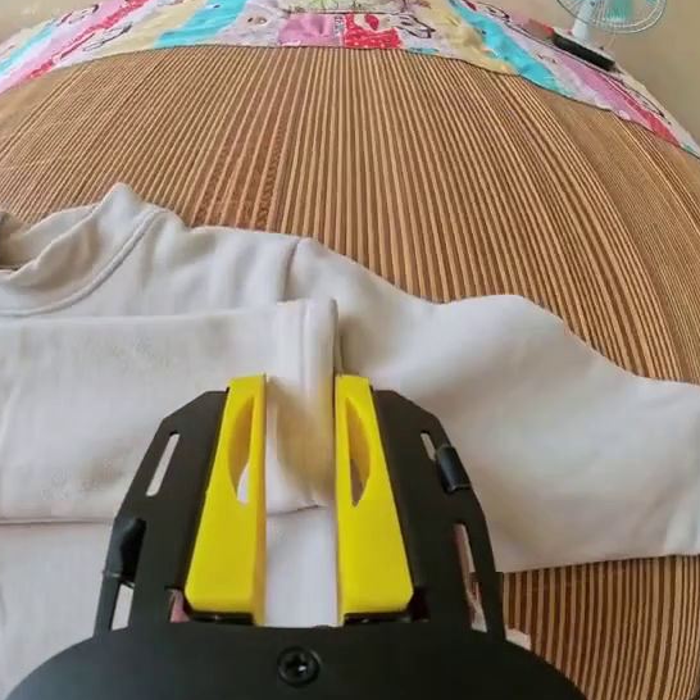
> What's the range from the camera to pixel (50,564)?
a: 7.8in
b: 18.0in
c: 11.9in
d: 5.2in
d
> Tell me if pixel (354,125) is beyond 11in from the camera.
a: No
b: Yes
b
> Which object has the greater depth, pixel (294,133) or pixel (26,457)?
a: pixel (294,133)
b: pixel (26,457)
a
> What's the additional depth of pixel (564,122) compared with pixel (536,566)?
a: 6.9in
b: 11.1in
b
> Depth to pixel (0,569), please.
a: 11.8in
b: 4.7in
c: 7.5in
d: 18.6in
b
